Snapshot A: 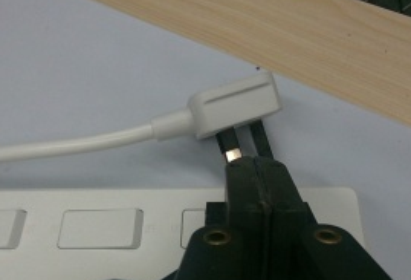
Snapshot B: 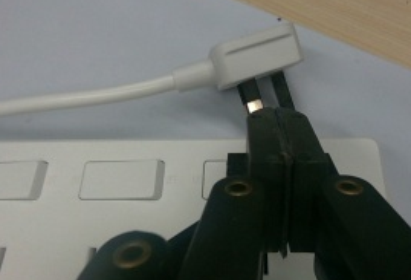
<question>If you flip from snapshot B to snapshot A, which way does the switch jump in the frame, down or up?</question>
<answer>Down.</answer>
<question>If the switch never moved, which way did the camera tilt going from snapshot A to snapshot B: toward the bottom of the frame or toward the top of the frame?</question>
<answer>Toward the bottom of the frame.</answer>
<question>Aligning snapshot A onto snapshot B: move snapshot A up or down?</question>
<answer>Up.</answer>
